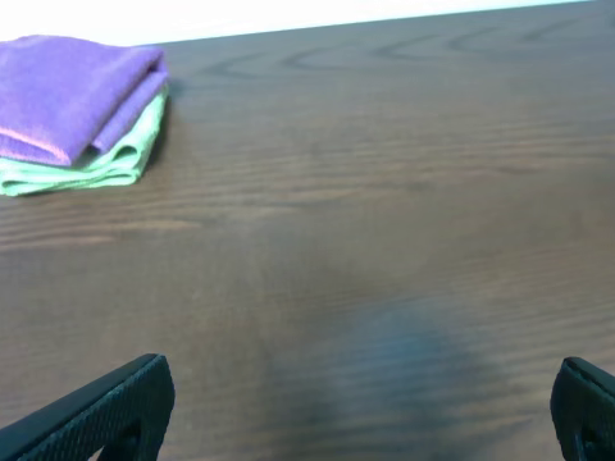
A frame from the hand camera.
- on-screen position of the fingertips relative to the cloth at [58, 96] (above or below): below
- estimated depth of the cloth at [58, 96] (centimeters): 32.7
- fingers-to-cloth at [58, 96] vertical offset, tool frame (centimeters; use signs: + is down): -2.5
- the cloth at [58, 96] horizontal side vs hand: left
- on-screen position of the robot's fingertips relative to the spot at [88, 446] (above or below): above
